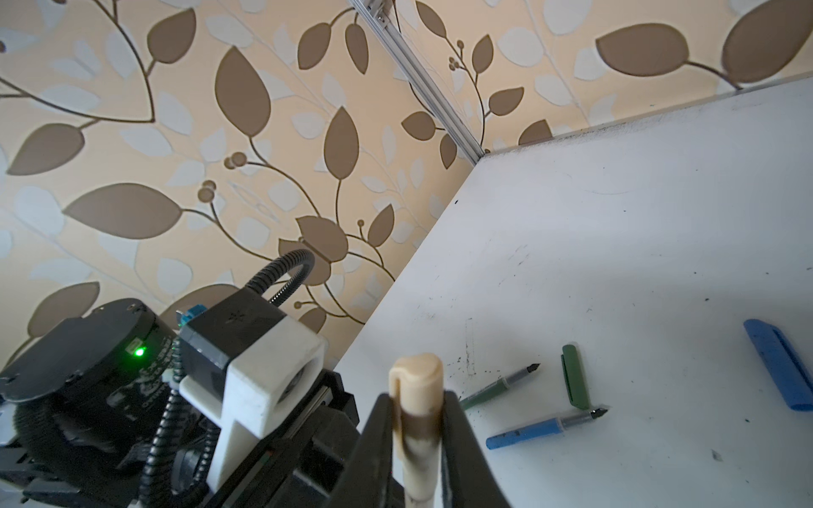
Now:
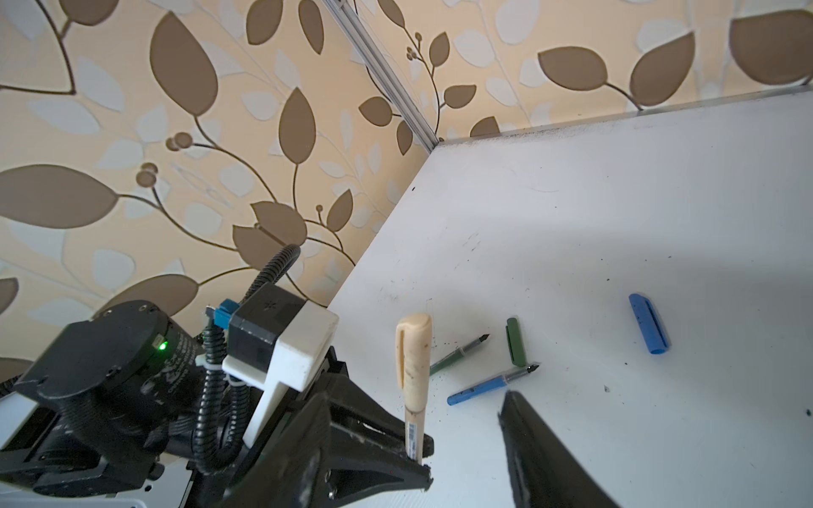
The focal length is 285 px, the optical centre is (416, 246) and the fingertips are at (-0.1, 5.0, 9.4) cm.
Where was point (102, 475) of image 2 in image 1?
[81, 490]
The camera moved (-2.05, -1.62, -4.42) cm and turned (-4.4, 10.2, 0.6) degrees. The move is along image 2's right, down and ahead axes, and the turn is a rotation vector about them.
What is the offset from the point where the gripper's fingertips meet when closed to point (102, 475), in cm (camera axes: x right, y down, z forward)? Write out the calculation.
Same point in image 1: (81, 490)
Lens distortion: small
With the camera's turn undone = (81, 490) rotated by (4.4, -10.2, -0.6) degrees = (-36, 517)
Shift in x = -36 - 102 = -138 px
Pixels from centre = -36 - 416 = -452 px
Depth = (focal length × move right - pixels from centre × move ahead) / shift = (285 × (-2.05) - (-452) × (-4.42)) / (-138) = (-584.25 - 1997.84) / (-138) = -2582.09 / (-138) = 18.7 cm
Right of the camera ≈ -20.7 cm
Down from the camera ≈ 14.1 cm
From the fingertips = (right, down, depth) - fingertips = (-20.7, 14.1, 18.7) - (-0.1, 5.0, 9.4) = (-20.6, 9.1, 9.3) cm
Between the fingers? no
